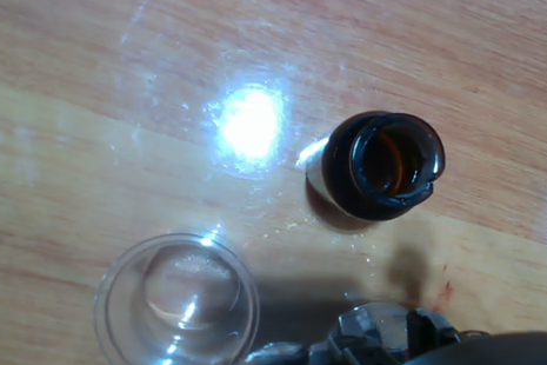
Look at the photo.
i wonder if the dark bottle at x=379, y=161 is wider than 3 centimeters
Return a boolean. true
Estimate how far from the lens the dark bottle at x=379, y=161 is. roughly 24.3 centimeters
